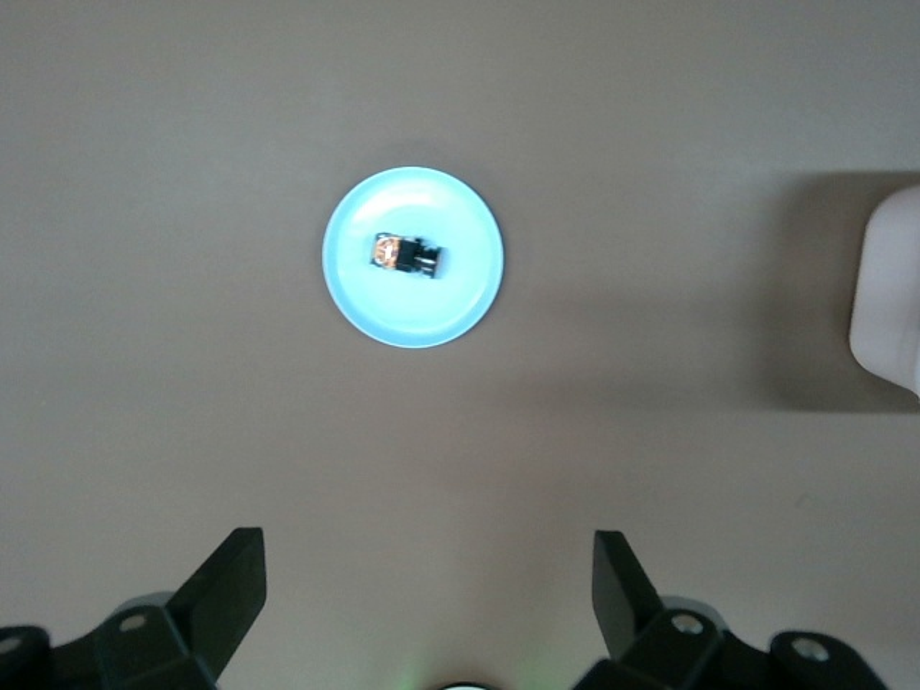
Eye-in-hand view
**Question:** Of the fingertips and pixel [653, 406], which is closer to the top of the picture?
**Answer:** Pixel [653, 406].

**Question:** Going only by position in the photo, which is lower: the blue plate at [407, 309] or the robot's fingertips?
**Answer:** The robot's fingertips.

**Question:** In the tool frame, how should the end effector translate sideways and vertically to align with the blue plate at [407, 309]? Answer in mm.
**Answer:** 52 millimetres left, then 68 millimetres up.

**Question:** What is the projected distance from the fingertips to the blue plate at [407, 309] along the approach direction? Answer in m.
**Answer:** Around 0.442 metres.

